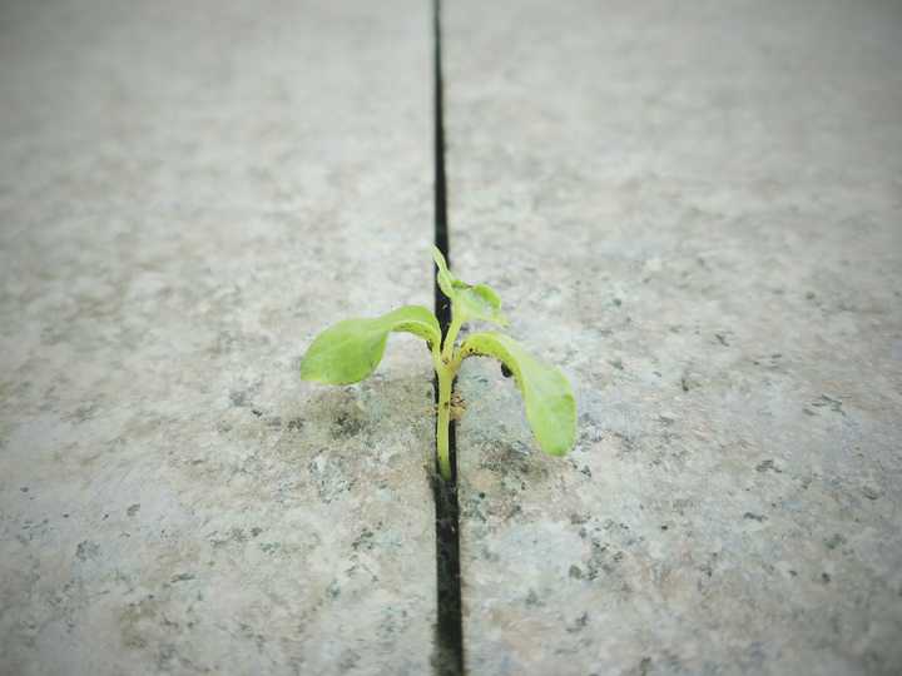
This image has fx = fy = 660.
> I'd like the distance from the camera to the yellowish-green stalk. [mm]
119
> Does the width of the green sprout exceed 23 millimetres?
yes
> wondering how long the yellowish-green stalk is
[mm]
29
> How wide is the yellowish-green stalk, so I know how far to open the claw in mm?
2
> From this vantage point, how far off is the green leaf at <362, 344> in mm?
111
